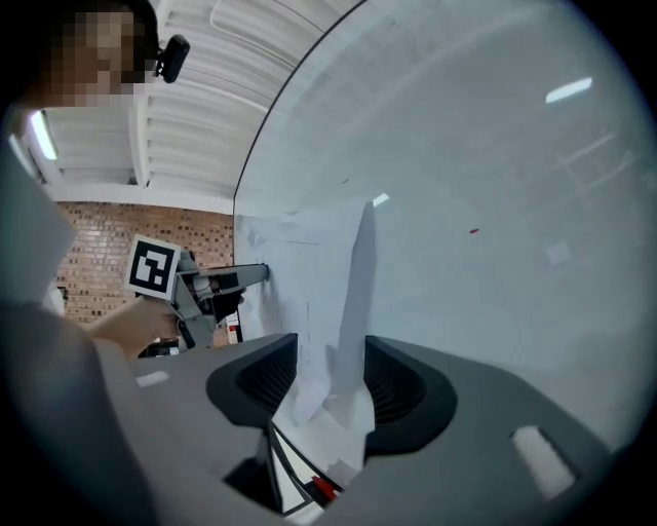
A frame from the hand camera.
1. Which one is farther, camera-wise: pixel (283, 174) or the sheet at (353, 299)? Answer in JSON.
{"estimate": "pixel (283, 174)"}
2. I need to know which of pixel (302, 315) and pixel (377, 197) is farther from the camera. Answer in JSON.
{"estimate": "pixel (302, 315)"}
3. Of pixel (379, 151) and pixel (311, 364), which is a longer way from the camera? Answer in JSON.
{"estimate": "pixel (311, 364)"}
